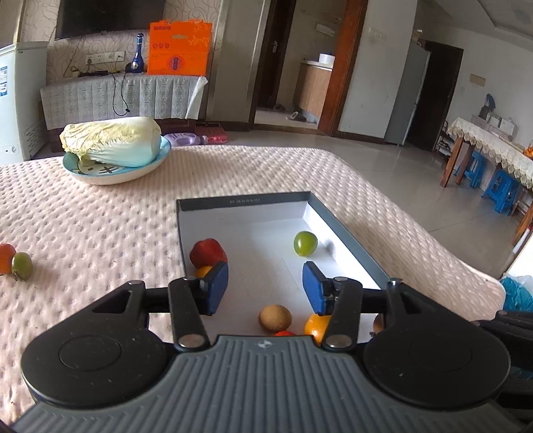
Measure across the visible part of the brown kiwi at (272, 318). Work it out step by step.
Real size ≈ 2.6 cm
Opposite edges: (258, 322), (291, 314)
Size in pixels = √((291 - 258)² + (322 - 314)²) = 34 px
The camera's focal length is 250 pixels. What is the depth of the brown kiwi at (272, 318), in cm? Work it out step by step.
Depth = focal length × real size / size in pixels = 250 × 2.6 / 34 = 19.1 cm
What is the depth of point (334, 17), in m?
2.754
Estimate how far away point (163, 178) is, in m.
0.371
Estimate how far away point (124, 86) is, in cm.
126.7
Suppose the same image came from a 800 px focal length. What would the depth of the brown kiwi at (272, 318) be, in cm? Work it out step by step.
Depth = focal length × real size / size in pixels = 800 × 2.6 / 34 = 61.2 cm
